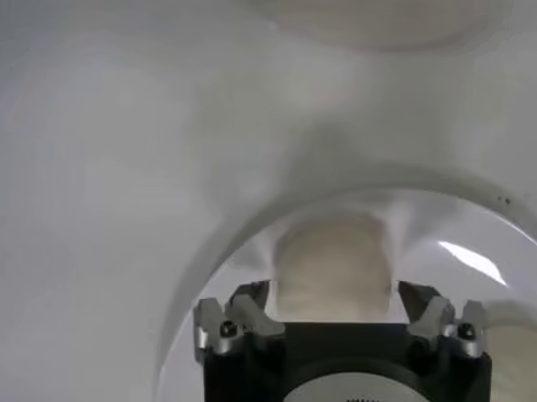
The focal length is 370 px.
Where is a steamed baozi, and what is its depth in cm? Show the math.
Location: (333, 264)
Endpoints: (275, 266), (391, 266)
Size in the image = 391 - 275 = 116 px
Physical size: about 8.2 cm
Distance = focal length * physical size / size in the image = 370 * 8.2 / 116 = 26.2 cm
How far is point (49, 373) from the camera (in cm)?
25.1
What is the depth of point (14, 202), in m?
0.26
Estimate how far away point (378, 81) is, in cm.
28.0
